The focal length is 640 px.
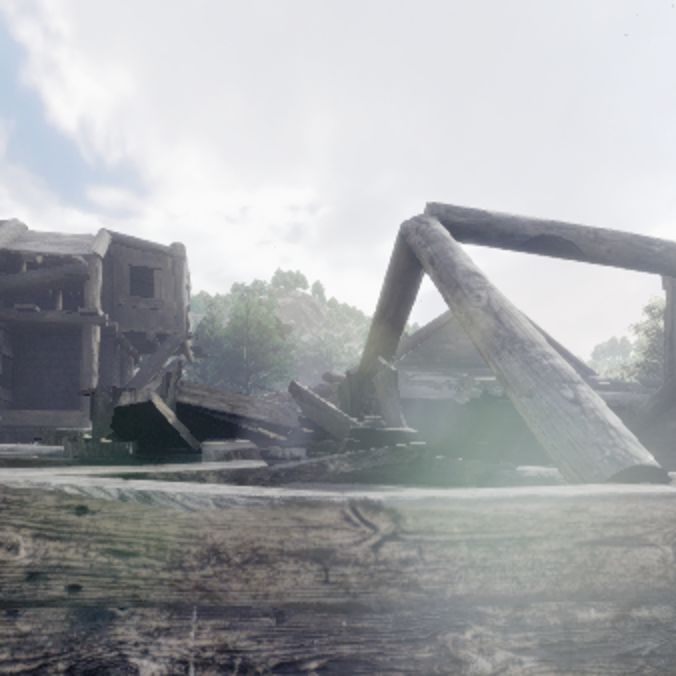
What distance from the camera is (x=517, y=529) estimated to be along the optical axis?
2.36 metres

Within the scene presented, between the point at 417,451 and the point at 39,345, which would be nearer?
the point at 417,451

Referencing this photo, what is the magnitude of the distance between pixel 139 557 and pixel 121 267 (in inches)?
779

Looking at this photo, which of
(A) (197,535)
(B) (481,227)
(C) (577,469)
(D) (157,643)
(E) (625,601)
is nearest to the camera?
(D) (157,643)

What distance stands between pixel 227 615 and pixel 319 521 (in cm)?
43

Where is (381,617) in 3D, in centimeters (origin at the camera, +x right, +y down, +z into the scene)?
(16, 99, 220)

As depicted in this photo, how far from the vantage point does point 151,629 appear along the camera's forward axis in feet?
6.82

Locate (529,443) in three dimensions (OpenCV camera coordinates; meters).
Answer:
(3.41, 1.89, 11.02)

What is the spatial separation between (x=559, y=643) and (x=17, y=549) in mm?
1884

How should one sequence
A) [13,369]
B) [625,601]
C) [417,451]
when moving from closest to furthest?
[625,601] → [417,451] → [13,369]

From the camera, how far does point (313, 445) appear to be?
567 cm

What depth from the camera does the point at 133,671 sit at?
78.7 inches

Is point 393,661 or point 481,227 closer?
point 393,661

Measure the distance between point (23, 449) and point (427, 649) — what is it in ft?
11.5

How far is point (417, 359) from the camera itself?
2195 centimetres

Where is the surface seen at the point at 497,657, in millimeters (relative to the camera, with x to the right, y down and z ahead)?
(565, 1130, 2167)

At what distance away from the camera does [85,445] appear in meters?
4.05

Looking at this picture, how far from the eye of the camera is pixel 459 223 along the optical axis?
7.70 metres

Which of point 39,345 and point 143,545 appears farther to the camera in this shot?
point 39,345

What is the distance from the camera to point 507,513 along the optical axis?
237 centimetres

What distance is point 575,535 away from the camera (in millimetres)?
2395

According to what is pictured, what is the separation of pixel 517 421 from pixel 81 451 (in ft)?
26.0

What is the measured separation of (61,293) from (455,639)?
25.1 meters
